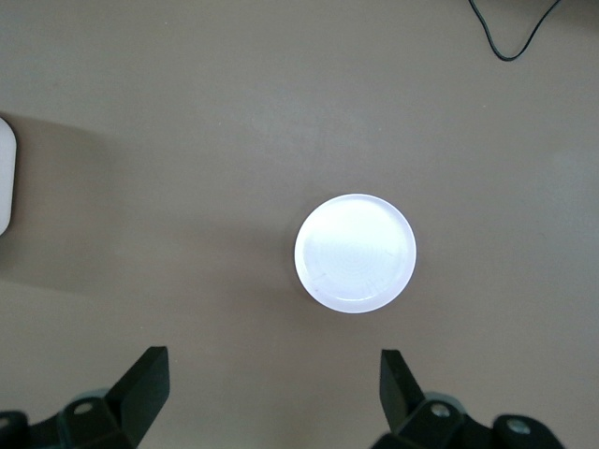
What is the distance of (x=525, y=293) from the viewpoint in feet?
1.88

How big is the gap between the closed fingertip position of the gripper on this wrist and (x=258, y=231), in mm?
406

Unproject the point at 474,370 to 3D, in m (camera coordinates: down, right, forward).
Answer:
(0.238, 0.284, 0.590)

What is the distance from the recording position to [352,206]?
549 millimetres

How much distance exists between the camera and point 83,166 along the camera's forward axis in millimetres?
550

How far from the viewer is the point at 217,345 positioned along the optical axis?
1.917ft

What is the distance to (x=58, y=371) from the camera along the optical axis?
59.0 centimetres

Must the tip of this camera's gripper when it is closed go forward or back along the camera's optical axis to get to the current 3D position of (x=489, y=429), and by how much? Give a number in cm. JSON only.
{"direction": "back", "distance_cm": 6.1}

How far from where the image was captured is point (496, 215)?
21.99 inches

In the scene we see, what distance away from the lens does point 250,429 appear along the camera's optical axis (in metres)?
0.60

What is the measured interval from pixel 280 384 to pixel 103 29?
60.9 centimetres

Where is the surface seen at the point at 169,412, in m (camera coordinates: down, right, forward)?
(0.311, -0.220, 0.597)

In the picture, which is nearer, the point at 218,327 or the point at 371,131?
the point at 371,131

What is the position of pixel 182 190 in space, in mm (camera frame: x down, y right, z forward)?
(-55, -184, 554)

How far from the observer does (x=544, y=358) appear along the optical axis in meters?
0.59

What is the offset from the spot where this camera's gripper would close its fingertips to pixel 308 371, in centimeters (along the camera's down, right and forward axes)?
(17.9, 2.1, 42.6)

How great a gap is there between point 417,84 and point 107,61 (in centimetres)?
46.1

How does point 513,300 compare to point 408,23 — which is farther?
point 513,300

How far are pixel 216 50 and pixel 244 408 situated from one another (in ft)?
1.86

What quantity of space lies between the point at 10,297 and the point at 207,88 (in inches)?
18.05

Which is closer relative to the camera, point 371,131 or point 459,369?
point 371,131

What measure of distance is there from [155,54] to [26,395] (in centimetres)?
58.8

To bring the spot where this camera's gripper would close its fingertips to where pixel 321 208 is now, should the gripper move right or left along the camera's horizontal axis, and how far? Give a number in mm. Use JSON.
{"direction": "right", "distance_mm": 40}

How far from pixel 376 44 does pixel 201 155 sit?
0.31 m

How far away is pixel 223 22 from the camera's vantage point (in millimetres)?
524
